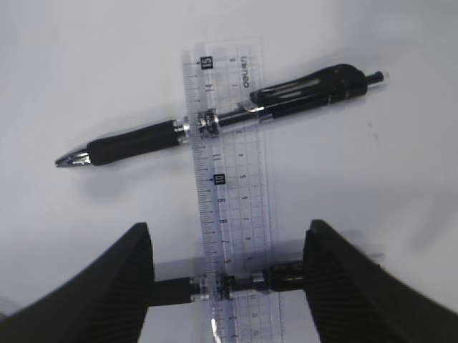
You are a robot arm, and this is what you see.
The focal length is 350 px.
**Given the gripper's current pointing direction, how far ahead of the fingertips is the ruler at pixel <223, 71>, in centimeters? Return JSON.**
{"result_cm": 5.7}

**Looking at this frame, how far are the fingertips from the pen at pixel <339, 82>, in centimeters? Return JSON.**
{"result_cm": 8.1}

